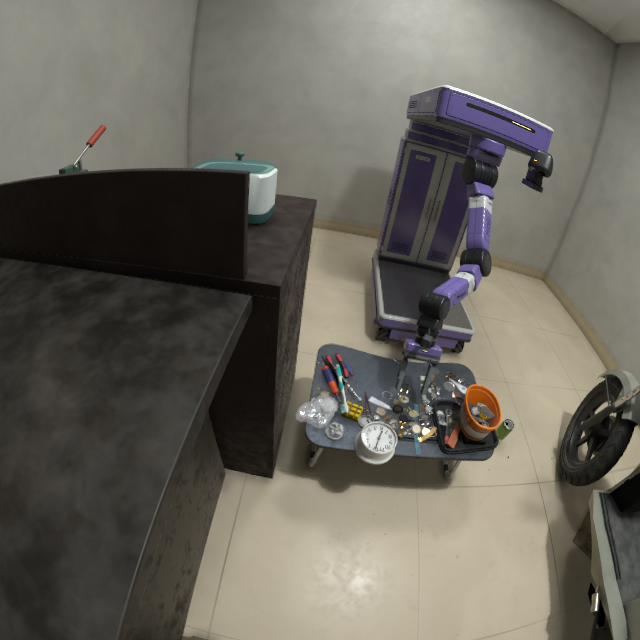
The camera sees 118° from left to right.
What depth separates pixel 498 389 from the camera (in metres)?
1.398

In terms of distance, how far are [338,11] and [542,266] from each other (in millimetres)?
2968

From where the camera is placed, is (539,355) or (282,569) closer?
(282,569)

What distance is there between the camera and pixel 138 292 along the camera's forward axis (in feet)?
1.428

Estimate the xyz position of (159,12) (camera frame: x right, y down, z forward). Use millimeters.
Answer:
(-1085, -2078, 1146)

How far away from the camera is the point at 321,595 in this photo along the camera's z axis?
0.652 m

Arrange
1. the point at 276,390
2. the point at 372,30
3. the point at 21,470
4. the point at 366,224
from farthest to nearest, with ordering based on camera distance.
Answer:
the point at 366,224
the point at 372,30
the point at 276,390
the point at 21,470

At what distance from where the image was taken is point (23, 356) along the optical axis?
0.953 feet

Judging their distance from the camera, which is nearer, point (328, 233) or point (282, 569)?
point (282, 569)

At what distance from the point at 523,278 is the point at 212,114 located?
10.569 ft

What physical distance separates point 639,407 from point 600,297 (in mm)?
1695

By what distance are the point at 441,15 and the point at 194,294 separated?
8.834 feet

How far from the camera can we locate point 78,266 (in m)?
0.493

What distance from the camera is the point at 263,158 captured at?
232.6 centimetres

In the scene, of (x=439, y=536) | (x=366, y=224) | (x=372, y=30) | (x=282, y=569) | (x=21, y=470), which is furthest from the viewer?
(x=366, y=224)

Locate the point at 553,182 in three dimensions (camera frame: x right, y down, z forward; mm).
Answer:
(2112, -1244, 2060)

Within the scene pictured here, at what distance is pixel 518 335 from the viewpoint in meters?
1.806

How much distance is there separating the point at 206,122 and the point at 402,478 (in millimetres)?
2816

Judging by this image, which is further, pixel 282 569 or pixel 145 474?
pixel 282 569

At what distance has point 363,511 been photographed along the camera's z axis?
88.9cm

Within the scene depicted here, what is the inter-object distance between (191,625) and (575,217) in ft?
12.188

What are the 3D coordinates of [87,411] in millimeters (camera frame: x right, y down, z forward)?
(-253, 100, 262)

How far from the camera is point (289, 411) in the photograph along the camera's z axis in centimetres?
118.0
